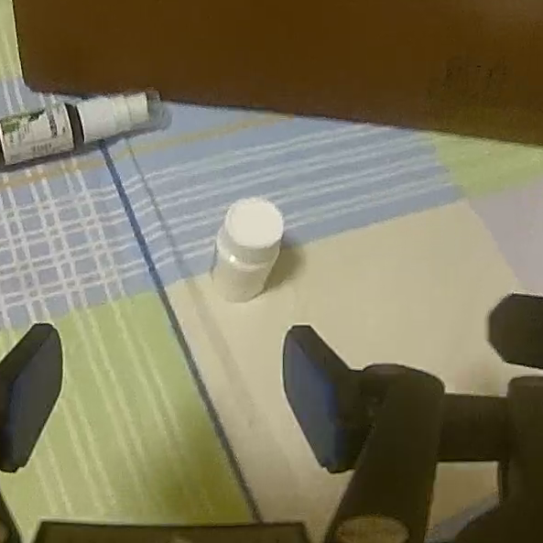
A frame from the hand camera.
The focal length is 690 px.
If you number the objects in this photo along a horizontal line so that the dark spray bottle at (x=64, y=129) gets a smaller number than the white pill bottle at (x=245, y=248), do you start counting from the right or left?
Left
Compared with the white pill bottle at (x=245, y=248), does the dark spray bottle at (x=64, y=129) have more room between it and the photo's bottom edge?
Yes
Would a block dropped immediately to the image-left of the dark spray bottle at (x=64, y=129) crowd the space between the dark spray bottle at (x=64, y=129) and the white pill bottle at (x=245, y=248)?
No
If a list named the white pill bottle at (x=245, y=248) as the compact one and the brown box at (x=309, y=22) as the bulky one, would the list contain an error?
No
